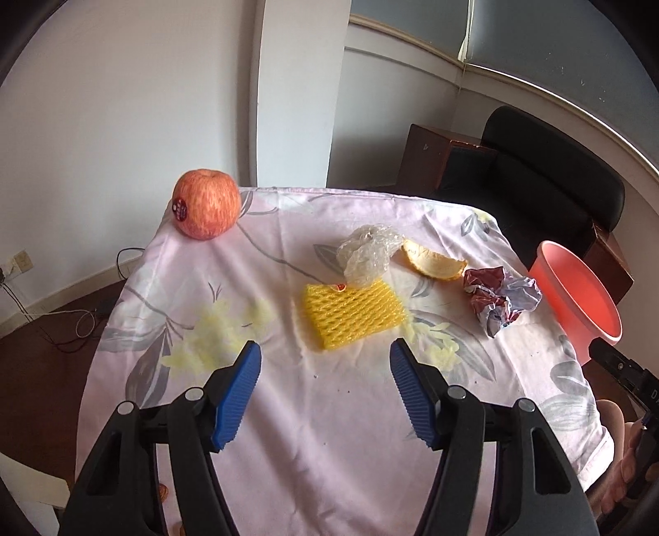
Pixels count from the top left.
what is distance of point (x=347, y=340) to the camera
[cm] Number only.
Answer:
19.0
Checking: how far is point (x=394, y=152) from my camera right now in cm? Number only.
Answer:
127.3
How far away does point (x=229, y=243) sit from the point where this was shot in cm? Number only.
Answer:
26.3
From the camera's point of view, which is nearer: point (x=201, y=252) or point (x=347, y=470)?
Answer:
point (x=347, y=470)
Can you tell how far point (x=365, y=239) is from the camera in cm? Number only.
Answer:
22.1
How far from the camera would you say point (x=404, y=318) is in cm? Number only.
Answer:
21.3
